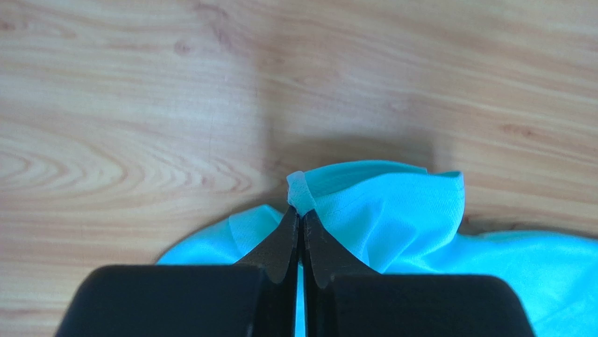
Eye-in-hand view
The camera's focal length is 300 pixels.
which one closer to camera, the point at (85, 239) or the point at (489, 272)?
the point at (85, 239)

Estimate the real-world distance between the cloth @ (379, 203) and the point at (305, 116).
about 0.065 m

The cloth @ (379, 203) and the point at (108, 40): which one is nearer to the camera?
the point at (108, 40)

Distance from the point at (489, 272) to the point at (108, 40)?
about 0.280 m

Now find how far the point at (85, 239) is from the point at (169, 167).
about 0.079 m

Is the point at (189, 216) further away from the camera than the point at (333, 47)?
yes

